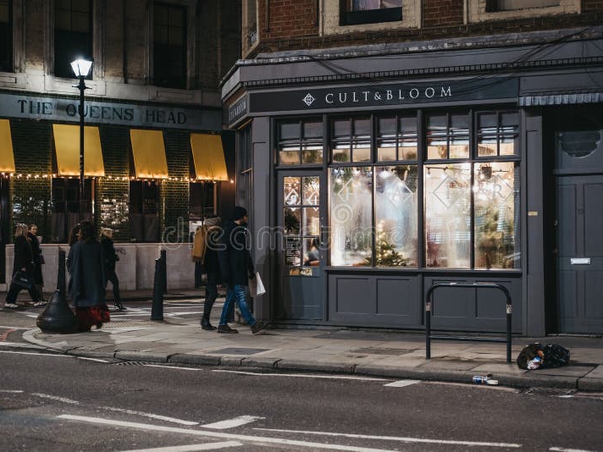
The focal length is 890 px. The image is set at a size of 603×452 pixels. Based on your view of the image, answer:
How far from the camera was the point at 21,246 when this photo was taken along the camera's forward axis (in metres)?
19.3

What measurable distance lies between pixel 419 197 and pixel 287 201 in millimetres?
2351

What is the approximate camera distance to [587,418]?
7808 mm

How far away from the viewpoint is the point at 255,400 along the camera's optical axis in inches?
344

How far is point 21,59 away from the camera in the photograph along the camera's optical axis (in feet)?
81.9

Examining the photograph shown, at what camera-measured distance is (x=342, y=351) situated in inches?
475

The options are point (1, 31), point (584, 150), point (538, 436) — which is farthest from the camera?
point (1, 31)

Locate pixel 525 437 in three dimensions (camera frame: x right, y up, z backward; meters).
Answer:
(1.76, -1.66, -7.01)

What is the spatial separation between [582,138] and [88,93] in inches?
647

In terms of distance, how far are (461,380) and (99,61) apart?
19113mm

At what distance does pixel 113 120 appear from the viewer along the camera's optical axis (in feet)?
86.4

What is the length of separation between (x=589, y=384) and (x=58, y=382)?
574 centimetres

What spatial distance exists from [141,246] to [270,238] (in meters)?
11.4

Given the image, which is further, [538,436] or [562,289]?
[562,289]

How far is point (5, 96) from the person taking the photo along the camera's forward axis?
24.8 metres

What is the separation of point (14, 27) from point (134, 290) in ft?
26.8

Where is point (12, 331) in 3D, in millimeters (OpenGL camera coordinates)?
(-4949, -1804, -15138)

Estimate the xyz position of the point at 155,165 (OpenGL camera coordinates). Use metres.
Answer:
(-4.38, 1.81, -26.57)

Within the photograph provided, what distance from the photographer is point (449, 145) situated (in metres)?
14.3

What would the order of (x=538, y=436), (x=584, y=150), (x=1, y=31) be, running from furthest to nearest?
1. (x=1, y=31)
2. (x=584, y=150)
3. (x=538, y=436)

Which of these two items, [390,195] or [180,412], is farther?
[390,195]

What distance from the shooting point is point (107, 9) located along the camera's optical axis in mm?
26379

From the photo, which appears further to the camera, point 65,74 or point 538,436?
point 65,74
